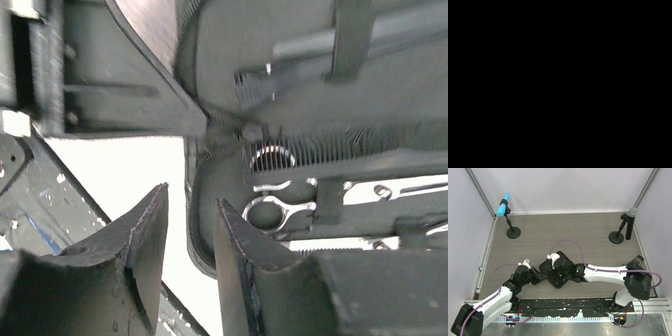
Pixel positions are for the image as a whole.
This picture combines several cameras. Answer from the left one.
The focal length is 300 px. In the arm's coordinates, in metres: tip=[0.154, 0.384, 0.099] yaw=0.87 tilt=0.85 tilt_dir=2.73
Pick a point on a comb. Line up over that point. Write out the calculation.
Comb: at (327, 147)
Spot straight below the gripper: (215, 186)
Gap right in the image ≈ 0.071 m
Gap up in the image ≈ 0.029 m
Image right, in the arm's axes = (cos(yaw), sin(yaw)) = (cos(0.87), sin(0.87)) = (0.645, 0.764)
Image up, in the arm's axes = (-sin(yaw), cos(yaw)) = (-0.764, 0.645)
Move = gap right * image right + gap up * image up = 0.071 * (0.645, 0.764) + 0.029 * (-0.764, 0.645) = (0.024, 0.073) m
Target = tip + move = (0.154, 0.384) + (0.024, 0.073) = (0.178, 0.457) m
Length of the move = sqrt(0.024^2 + 0.073^2) = 0.077 m
Lined up already (within 0.02 m)? 0.077 >= 0.02, so no
